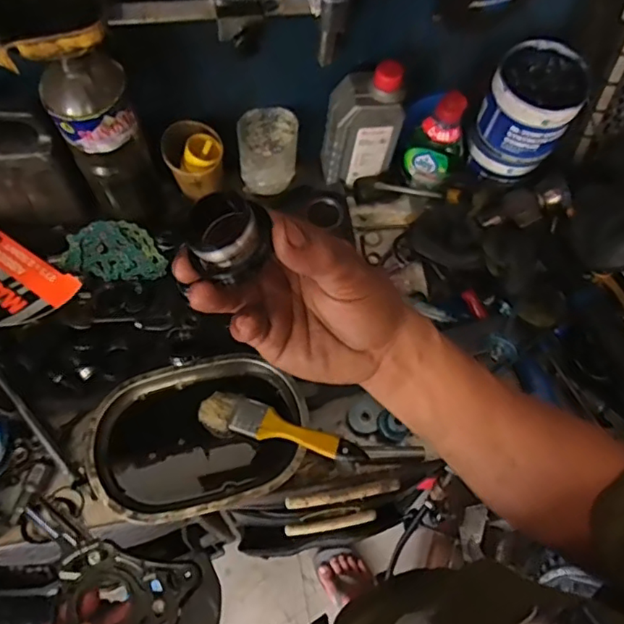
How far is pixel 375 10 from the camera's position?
0.572m

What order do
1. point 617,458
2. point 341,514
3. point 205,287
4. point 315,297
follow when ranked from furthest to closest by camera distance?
point 341,514
point 617,458
point 315,297
point 205,287

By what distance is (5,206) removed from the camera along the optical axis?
63.0 centimetres

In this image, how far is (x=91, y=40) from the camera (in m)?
0.428

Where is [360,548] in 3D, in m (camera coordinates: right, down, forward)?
(0.111, 0.543, 1.300)

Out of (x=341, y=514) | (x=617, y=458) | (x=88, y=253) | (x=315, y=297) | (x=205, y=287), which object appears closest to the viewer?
(x=205, y=287)

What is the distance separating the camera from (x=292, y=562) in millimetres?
1318

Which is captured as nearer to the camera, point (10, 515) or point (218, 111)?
point (10, 515)

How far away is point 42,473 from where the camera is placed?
1.843 feet

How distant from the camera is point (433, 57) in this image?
2.186ft

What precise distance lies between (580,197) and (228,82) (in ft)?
1.462

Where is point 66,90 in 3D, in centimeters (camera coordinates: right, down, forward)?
(-21.5, -19.4, 49.5)

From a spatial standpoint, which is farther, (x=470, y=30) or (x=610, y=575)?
(x=470, y=30)

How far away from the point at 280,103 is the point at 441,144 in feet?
0.659

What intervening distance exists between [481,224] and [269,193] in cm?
26.8

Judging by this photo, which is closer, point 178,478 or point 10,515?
point 10,515

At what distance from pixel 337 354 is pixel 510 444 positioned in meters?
0.134

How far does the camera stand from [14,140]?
1.850 feet

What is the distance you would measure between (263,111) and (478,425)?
471 millimetres

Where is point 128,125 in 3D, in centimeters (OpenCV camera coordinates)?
(-17.3, -17.5, 53.2)

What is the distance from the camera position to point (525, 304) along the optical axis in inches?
24.52

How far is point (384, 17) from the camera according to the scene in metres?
0.589

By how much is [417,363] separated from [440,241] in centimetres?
35.6
